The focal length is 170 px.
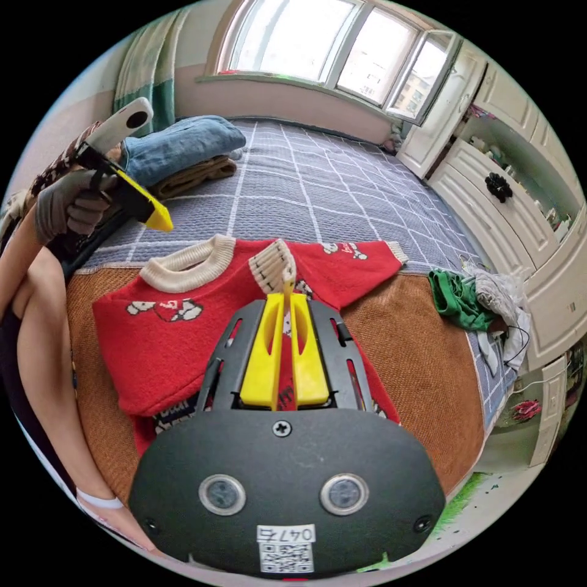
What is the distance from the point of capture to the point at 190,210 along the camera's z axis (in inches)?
13.96

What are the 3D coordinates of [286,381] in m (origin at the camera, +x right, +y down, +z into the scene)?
(-0.014, 0.119, 0.234)

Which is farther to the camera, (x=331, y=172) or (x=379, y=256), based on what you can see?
(x=331, y=172)

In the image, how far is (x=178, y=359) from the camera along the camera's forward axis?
0.194 metres

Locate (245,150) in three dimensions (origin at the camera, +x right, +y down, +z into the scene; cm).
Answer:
(-23.0, -68.0, 59.0)

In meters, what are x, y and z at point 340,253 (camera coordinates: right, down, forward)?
(0.108, -0.111, 0.395)

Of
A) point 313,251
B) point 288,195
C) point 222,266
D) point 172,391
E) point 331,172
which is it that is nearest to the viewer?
point 172,391

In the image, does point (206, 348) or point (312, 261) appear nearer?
point (206, 348)

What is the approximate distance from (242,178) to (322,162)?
20.14 inches

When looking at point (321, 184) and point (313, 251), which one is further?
point (321, 184)

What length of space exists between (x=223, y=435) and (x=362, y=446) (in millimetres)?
44

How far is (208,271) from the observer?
0.277m

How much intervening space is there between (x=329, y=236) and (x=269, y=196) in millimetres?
214

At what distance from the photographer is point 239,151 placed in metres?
0.445

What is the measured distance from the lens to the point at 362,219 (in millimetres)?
523

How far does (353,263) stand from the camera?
388 mm

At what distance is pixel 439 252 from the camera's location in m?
0.597

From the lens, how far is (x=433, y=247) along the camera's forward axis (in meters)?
0.603

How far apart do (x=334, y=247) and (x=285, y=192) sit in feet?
0.847

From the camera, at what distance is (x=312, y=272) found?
0.334 m

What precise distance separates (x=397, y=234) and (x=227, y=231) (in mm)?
567

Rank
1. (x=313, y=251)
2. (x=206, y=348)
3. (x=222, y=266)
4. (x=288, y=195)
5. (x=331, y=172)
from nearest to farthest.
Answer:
(x=206, y=348) < (x=222, y=266) < (x=313, y=251) < (x=288, y=195) < (x=331, y=172)

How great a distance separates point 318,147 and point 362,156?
0.421 meters
